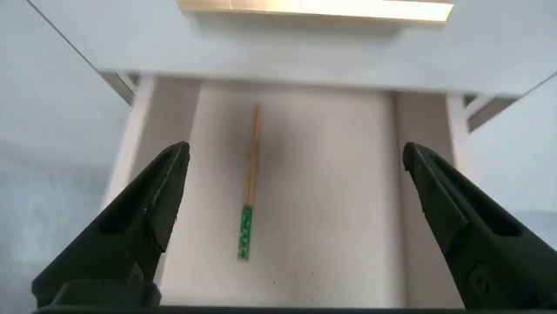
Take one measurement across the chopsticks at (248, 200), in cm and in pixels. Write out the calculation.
Real size ~ 21.3 cm
Edges: (242, 259), (258, 104)
Apparent size = sqrt((258 - 242)**2 + (259 - 104)**2) = 156 px
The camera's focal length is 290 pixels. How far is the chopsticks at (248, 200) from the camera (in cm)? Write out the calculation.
Distance = focal length * real size / apparent size = 290 * 21.3 / 156 = 39.6 cm
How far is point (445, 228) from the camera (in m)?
0.096
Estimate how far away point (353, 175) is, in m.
0.394
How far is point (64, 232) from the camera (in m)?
0.719
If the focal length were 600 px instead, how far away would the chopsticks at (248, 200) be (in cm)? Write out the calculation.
Distance = focal length * real size / apparent size = 600 * 21.3 / 156 = 81.9 cm
